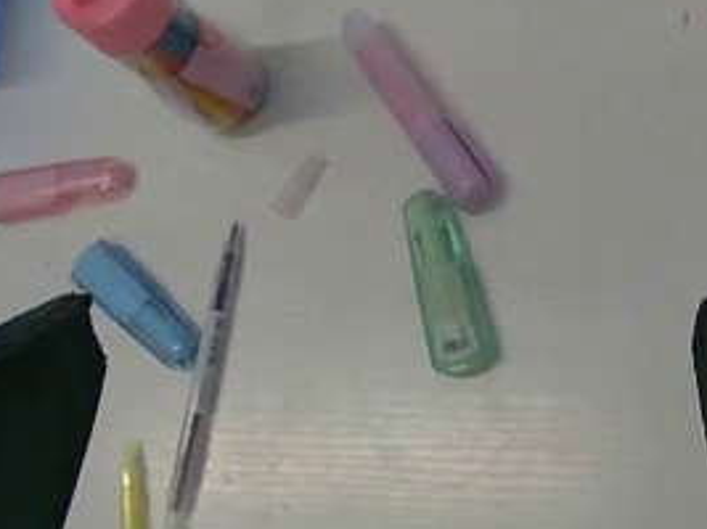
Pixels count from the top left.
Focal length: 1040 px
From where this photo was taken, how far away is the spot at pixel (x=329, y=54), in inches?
Its depth is about 20.5 inches.
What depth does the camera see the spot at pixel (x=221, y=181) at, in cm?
That's 52.7 centimeters.
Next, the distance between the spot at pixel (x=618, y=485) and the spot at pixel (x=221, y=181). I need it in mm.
Best guess: 242 millimeters.
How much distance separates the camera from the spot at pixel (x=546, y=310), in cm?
44.7 centimeters from the camera.
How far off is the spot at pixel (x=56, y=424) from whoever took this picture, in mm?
139 millimeters.
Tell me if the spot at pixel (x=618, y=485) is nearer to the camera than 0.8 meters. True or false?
True
